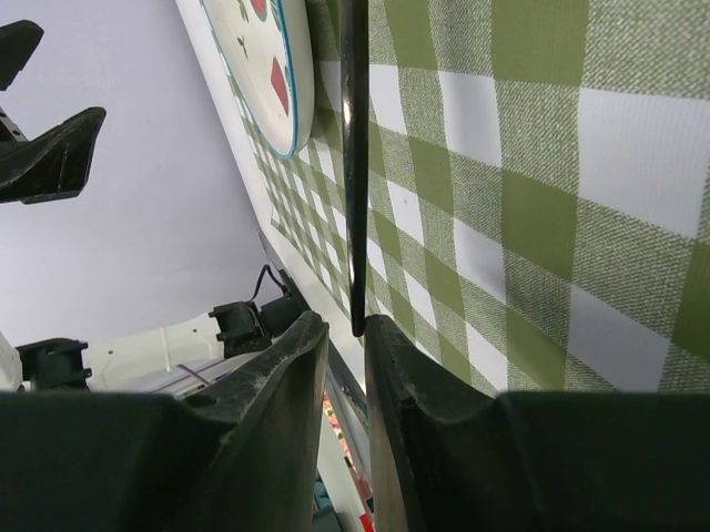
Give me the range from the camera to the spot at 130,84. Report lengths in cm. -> 77.7 cm
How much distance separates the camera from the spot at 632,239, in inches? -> 3.4 in
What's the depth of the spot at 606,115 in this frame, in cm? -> 8.0 cm
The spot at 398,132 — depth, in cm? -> 16.1 cm
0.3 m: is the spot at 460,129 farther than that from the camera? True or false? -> false
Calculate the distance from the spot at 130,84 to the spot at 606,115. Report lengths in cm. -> 87.9 cm
